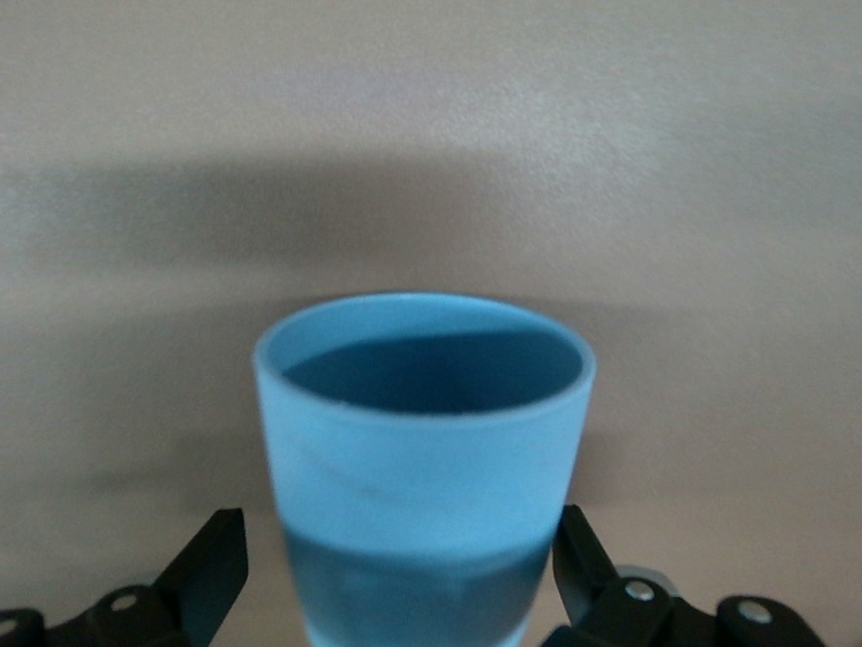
* **camera range to the cup:** 4 inches
* **L/R of the cup w.r.t. gripper:** right
